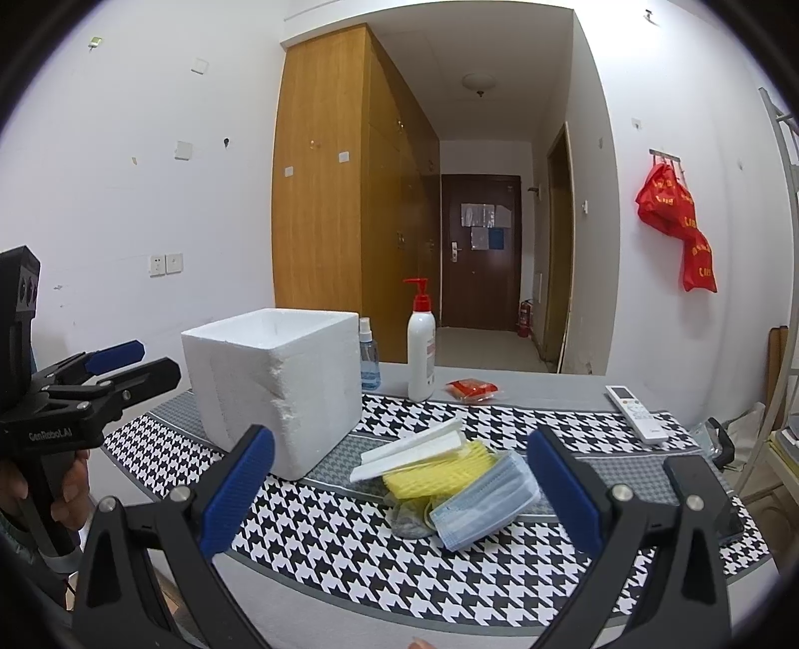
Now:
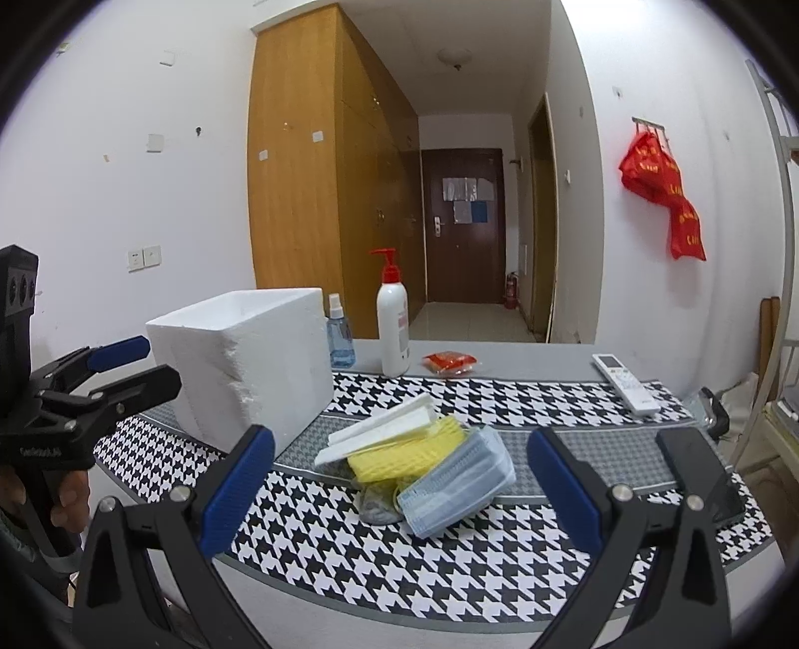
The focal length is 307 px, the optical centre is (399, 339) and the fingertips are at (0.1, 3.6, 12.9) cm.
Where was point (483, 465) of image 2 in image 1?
[513, 485]
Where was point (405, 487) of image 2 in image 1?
[438, 504]
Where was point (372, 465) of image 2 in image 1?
[410, 483]
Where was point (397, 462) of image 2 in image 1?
[434, 481]
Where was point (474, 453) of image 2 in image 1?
[505, 474]
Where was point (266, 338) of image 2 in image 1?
[309, 359]
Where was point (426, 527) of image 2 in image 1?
[457, 540]
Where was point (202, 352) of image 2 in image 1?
[246, 369]
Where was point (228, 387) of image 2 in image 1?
[271, 403]
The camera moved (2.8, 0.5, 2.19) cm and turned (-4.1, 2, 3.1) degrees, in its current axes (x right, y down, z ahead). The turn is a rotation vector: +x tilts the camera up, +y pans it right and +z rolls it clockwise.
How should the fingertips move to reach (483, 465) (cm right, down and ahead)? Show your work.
Match in image 1: (513, 485)
Lens distortion: too large to triangulate
Depth by eye ≈ 19.8 cm
Right of the camera ≈ 5.9 cm
Down from the camera ≈ 8.9 cm
Offset = (right, down, depth) − fingertips = (5.9, 8.9, 19.8) − (0.1, 3.6, 12.9) = (5.8, 5.3, 6.9) cm
Between the fingers? no
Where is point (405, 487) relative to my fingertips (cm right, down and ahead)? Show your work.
Match in image 1: (438, 504)
Lens distortion: too large to triangulate
Depth by eye ≈ 22.9 cm
Right of the camera ≈ 0.5 cm
Down from the camera ≈ 12.0 cm
Offset = (right, down, depth) − fingertips = (0.5, 12.0, 22.9) − (0.1, 3.6, 12.9) = (0.4, 8.4, 10.0) cm
Between the fingers? no
